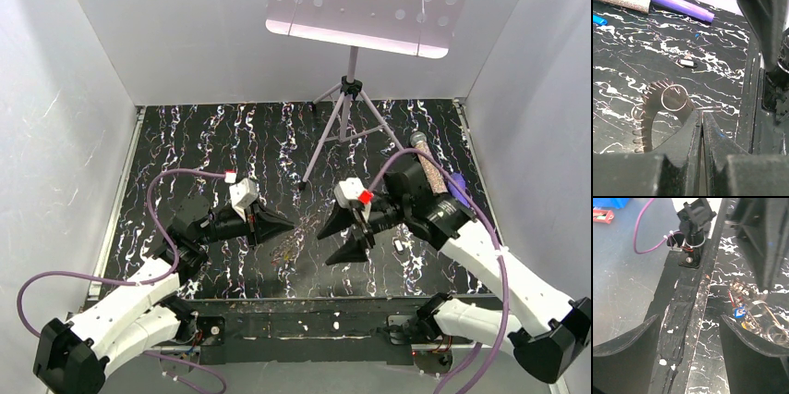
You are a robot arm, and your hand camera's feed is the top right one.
> What's the length of the vector from the surface at x=635, y=106 to the surface at x=673, y=156?
35.9 cm
> How far does the surface at x=624, y=79 sit from the surface at x=664, y=42?
15.1 cm
> How far does the surface at x=756, y=86 lie from the point of view of this shot?
51.9 cm
> depth from camera for the surface at x=635, y=106
42.1 cm
